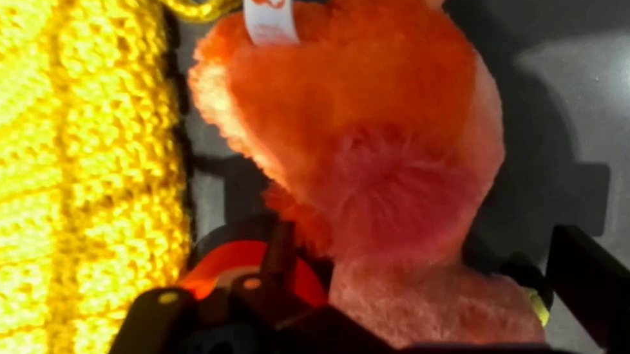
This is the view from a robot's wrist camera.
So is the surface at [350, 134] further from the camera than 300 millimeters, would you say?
no
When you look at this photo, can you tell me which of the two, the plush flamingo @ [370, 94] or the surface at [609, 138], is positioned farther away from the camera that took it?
the surface at [609, 138]
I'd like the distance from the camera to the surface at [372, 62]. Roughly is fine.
136 millimeters
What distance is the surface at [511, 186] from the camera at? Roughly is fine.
194 millimeters
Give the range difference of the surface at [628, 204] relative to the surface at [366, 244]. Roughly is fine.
50 millimeters
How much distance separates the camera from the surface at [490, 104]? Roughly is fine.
149 millimeters
